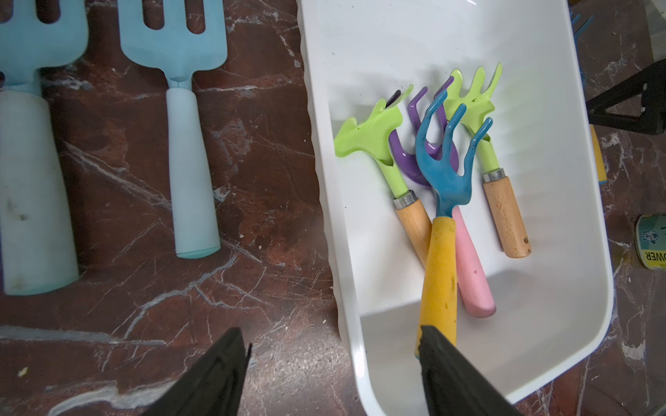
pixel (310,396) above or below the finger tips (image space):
below
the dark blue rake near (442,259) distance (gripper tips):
4.7 in
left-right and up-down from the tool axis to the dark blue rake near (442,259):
3.3 in to the right, 1.0 in down
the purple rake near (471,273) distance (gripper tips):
6.9 in
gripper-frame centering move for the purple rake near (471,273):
5.0 in to the right, 2.3 in down
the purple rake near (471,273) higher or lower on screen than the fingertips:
higher
